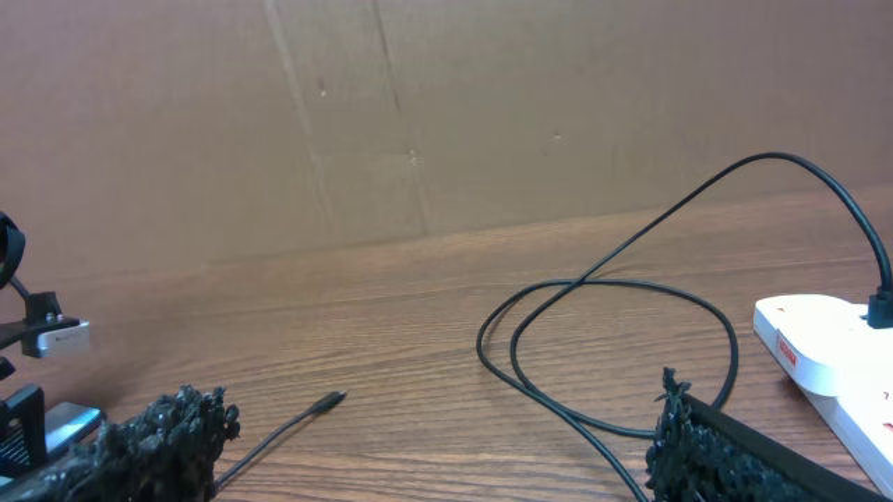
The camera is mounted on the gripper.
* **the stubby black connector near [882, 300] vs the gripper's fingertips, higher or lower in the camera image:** Higher
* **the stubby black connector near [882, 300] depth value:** 26.6 cm
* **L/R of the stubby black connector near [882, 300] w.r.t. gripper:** Right
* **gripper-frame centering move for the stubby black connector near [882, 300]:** Right by 26.0 cm / down by 6.7 cm
